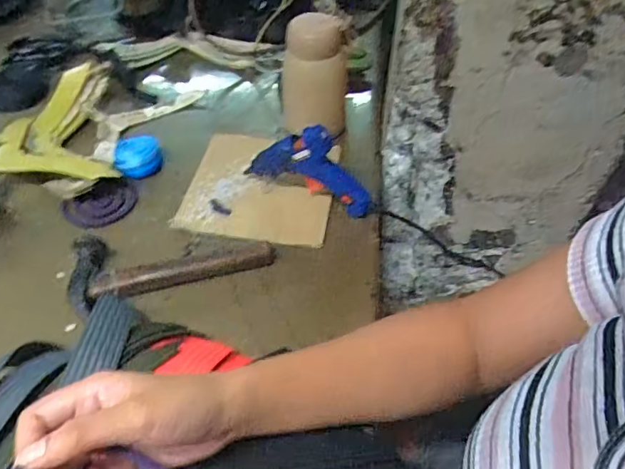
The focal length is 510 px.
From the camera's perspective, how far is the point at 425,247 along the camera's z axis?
58.1 cm

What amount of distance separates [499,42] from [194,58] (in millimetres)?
514

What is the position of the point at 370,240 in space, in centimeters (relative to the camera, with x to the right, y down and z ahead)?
(5.9, 0.6, 52.4)

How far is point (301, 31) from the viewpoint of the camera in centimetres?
53.5

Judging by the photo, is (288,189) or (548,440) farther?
(288,189)

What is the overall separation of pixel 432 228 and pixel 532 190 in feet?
0.34

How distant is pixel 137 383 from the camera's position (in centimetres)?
29.0

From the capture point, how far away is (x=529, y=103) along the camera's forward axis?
42.7cm

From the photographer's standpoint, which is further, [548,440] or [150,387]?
[150,387]

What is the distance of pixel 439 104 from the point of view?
1.471 feet

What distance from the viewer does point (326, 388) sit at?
0.34 meters

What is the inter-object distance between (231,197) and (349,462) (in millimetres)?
295

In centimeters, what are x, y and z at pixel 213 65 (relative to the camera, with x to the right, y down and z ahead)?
(-15.2, -25.9, 78.1)

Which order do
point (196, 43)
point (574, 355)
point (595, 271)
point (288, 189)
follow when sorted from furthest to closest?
point (196, 43), point (288, 189), point (595, 271), point (574, 355)

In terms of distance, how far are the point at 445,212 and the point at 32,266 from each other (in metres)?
0.43

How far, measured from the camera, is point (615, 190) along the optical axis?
0.49 m

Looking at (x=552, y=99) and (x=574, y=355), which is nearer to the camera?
(x=574, y=355)

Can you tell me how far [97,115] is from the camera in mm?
654

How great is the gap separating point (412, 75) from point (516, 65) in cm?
8.1

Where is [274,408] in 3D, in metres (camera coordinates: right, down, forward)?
(-0.024, 0.111, 0.325)

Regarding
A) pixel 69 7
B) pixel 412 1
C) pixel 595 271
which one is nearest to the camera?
pixel 595 271

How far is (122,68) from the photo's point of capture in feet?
2.36

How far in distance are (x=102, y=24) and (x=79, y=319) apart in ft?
1.94
